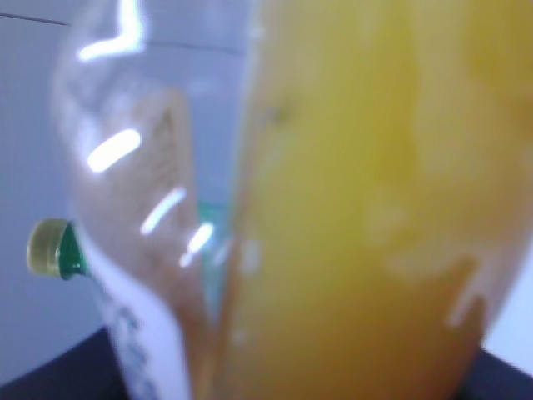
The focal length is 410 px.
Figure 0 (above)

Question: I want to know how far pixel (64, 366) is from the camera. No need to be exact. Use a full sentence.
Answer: Seen from the camera, pixel (64, 366) lies at a depth of 7 centimeters.

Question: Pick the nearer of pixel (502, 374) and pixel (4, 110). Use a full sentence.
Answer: From the camera's viewpoint, the closer of pixel (502, 374) and pixel (4, 110) is pixel (502, 374).

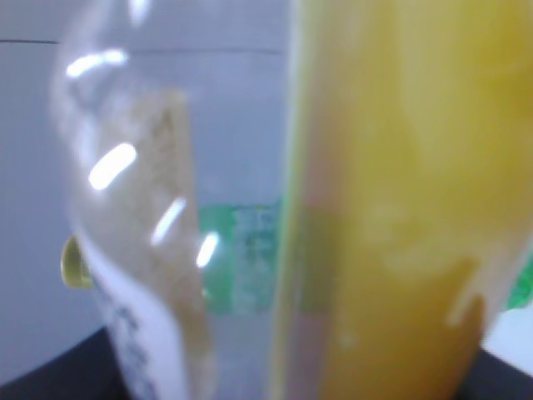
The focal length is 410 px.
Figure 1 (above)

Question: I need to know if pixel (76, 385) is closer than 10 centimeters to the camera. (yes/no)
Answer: Yes.

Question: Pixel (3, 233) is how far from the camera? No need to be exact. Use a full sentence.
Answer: Looking through the camera, pixel (3, 233) is about 27 centimeters away.

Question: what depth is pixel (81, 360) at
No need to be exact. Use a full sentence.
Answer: The distance from the camera to pixel (81, 360) is 7 centimeters.

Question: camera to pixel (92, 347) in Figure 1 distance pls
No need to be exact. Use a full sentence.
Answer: The z-distance from the camera to pixel (92, 347) in Figure 1 is 8 centimeters.

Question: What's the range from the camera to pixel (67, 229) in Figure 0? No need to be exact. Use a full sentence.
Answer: The estimated depth of pixel (67, 229) in Figure 0 from the camera is 21 centimeters.

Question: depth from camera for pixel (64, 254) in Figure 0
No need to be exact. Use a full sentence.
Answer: In camera coordinates, pixel (64, 254) in Figure 0 has a depth of 20 centimeters.

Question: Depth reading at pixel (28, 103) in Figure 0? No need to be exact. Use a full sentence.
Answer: The camera sees pixel (28, 103) in Figure 0 at a depth of 25 centimeters.

